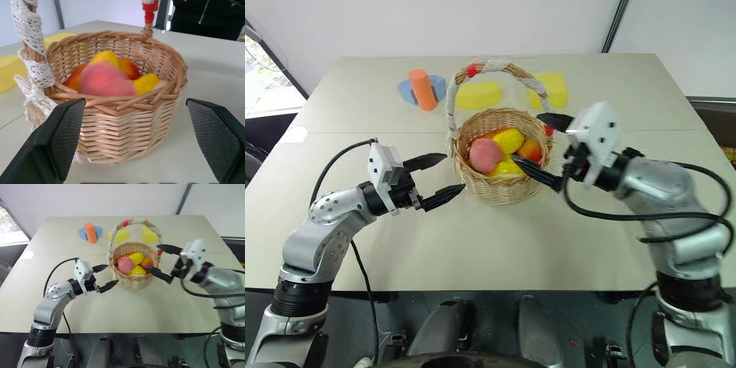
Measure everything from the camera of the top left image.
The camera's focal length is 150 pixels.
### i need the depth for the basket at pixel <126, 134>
157 mm, roughly.

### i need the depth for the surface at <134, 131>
158 mm, roughly.

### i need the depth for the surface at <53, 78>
145 mm, roughly.

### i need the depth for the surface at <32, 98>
136 mm, roughly.

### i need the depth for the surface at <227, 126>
65 mm, roughly.

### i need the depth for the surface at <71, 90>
143 mm, roughly.

